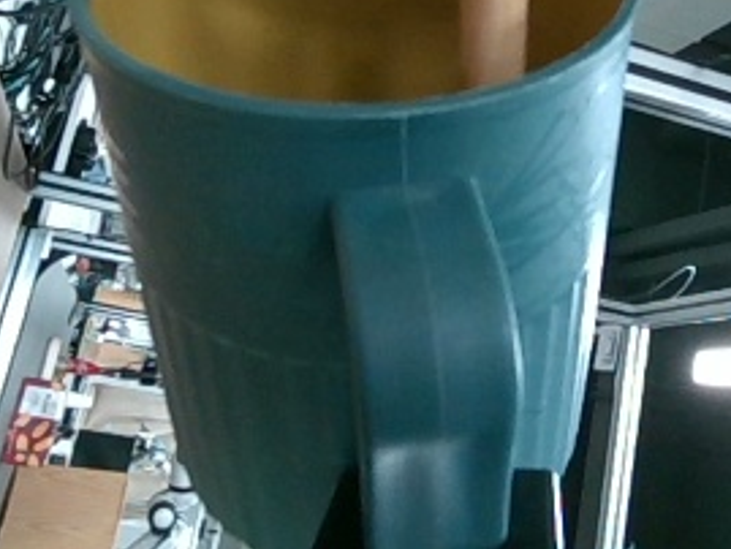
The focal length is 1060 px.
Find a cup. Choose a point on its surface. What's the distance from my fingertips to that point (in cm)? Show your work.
Where the fingertips would meet: pixel (445, 526), depth ~ 16.4 cm
Cup: pixel (368, 237), depth ~ 11.7 cm
Forward = object depth - fingertip depth = 11.7 - 16.4 = -4.7 cm
Right of the fingertips ~ -0.6 cm
Down from the fingertips ~ -5.0 cm
Total distance = sqrt(forward**2 + right**2 + down**2) = sqrt((-4.7)**2 + (-0.6)**2 + (-5.0)**2) = 6.9 cm
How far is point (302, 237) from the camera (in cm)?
12.3
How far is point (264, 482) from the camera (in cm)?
15.3
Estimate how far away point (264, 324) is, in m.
0.133
